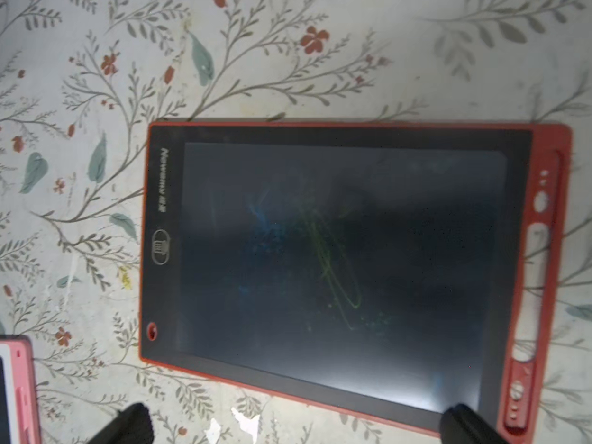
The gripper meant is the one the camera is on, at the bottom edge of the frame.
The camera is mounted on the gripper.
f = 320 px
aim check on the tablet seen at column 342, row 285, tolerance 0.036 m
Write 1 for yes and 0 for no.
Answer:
1
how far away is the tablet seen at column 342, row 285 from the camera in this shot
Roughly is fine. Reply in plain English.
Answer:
In this image, the depth of the tablet seen at column 342, row 285 is roughly 0.17 m.
